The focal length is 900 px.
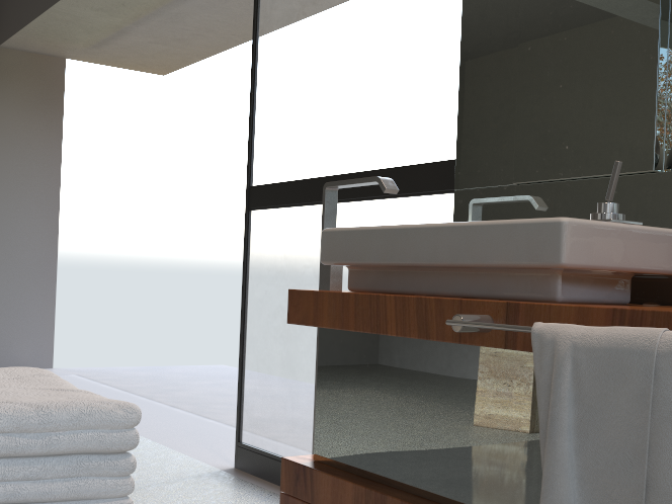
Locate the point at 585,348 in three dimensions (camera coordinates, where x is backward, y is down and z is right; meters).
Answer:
(-1.29, 0.14, 0.36)

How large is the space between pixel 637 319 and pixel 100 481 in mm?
922

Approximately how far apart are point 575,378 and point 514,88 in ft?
3.54

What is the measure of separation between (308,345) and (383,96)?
5.13ft

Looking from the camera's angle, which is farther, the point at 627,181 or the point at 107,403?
the point at 627,181

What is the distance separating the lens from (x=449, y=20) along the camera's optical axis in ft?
16.2

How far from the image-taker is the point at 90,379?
6.08 metres

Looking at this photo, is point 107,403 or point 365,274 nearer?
point 107,403

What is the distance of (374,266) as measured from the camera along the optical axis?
6.64 ft

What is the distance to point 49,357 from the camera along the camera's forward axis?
664cm

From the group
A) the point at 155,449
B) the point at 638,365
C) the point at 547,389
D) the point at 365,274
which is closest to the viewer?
the point at 638,365

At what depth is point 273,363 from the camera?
572 cm

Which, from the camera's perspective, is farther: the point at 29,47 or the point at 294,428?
the point at 294,428

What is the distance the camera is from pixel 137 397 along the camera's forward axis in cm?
528

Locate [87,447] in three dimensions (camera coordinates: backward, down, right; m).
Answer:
(-0.64, 0.14, -0.18)

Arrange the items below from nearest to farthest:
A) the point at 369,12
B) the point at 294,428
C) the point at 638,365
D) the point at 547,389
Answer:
1. the point at 638,365
2. the point at 547,389
3. the point at 369,12
4. the point at 294,428

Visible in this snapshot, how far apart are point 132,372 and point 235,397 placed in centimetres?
141

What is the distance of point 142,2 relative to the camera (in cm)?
527

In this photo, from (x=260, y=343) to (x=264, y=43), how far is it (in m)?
2.03

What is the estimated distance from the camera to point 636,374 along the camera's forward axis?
122 cm

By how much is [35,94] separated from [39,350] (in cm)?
188

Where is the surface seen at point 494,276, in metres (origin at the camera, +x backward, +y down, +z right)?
(-1.73, 0.05, 0.30)

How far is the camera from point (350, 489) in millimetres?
1888
